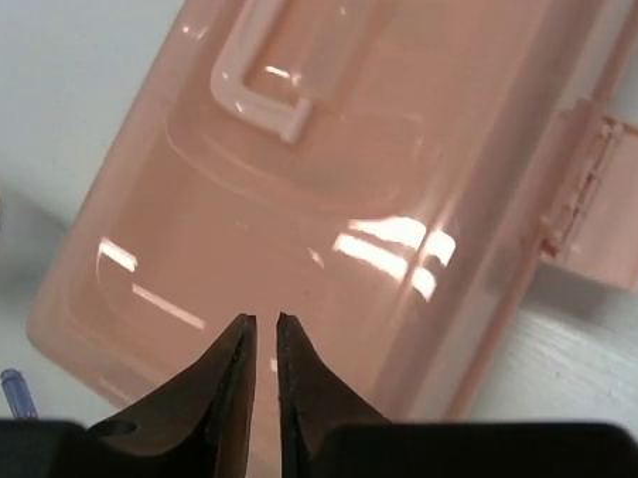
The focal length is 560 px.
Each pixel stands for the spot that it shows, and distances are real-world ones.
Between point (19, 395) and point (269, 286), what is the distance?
0.408 m

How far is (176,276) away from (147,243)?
2.4 centimetres

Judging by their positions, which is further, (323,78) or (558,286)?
(558,286)

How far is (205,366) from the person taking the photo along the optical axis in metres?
0.103

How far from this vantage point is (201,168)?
25.4cm

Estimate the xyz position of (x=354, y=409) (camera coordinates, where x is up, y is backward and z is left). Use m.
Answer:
(-0.026, -0.085, -0.005)

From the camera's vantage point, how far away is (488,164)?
218 mm

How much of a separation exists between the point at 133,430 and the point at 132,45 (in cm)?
58.9

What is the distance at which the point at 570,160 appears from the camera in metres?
0.296

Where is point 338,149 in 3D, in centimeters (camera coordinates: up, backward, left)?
(3.7, -23.1, -0.8)

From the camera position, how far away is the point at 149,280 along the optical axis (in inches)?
9.74

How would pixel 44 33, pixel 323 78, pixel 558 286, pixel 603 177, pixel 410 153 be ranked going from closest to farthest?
pixel 410 153, pixel 323 78, pixel 603 177, pixel 558 286, pixel 44 33

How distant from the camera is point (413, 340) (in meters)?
0.205

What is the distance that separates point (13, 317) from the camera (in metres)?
0.544

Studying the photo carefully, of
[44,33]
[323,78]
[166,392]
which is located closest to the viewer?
[166,392]

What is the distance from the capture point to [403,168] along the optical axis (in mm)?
220

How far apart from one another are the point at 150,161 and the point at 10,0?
569 mm

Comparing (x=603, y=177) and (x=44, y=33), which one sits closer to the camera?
(x=603, y=177)

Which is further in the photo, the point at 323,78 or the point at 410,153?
the point at 323,78

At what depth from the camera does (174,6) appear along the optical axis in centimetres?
57.9

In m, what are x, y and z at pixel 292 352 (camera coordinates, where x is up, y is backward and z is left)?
(-0.023, -0.111, 0.006)

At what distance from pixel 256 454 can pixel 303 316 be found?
0.057 meters

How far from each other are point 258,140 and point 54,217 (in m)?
0.397
